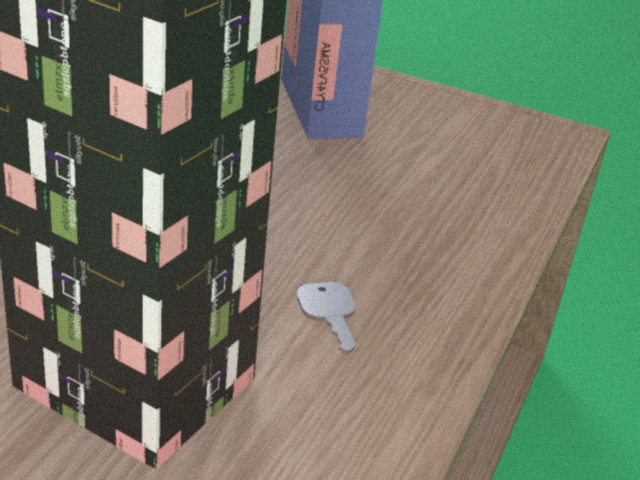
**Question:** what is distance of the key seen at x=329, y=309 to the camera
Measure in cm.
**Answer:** 47.9 centimeters

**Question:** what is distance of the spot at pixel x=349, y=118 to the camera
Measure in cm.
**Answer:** 62.7 centimeters

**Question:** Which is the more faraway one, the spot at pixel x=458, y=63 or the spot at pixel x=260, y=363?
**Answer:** The spot at pixel x=458, y=63

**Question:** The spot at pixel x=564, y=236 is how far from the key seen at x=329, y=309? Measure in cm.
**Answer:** 30.6 centimeters

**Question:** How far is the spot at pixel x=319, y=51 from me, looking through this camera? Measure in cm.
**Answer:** 59.6 centimeters

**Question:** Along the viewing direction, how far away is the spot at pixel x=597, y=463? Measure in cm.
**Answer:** 70.5 centimeters

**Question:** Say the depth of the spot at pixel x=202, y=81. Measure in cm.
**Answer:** 31.4 centimeters

